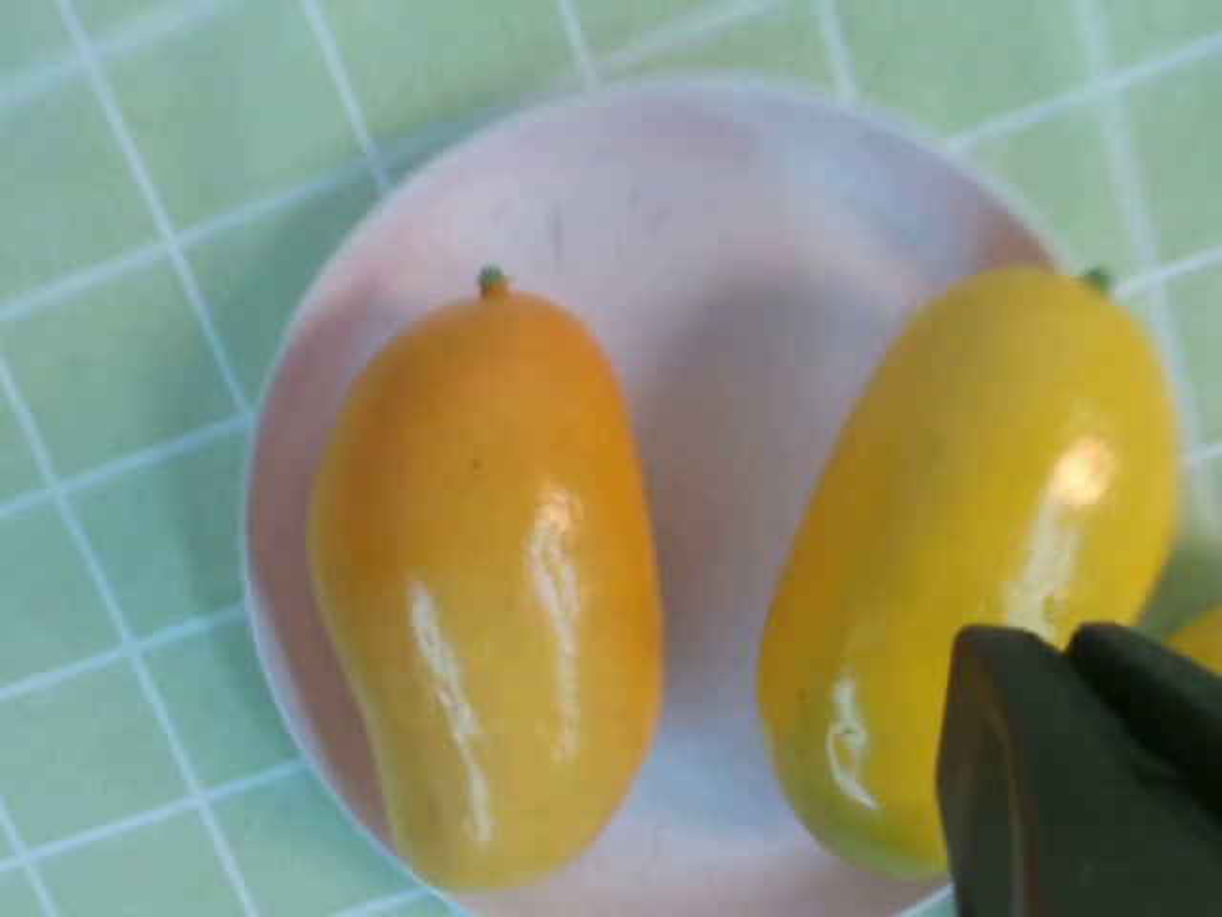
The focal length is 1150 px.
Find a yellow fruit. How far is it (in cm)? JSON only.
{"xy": [974, 518], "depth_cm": 18.7}
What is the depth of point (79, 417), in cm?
26.0
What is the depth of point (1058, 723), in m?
0.090
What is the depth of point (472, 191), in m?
0.231
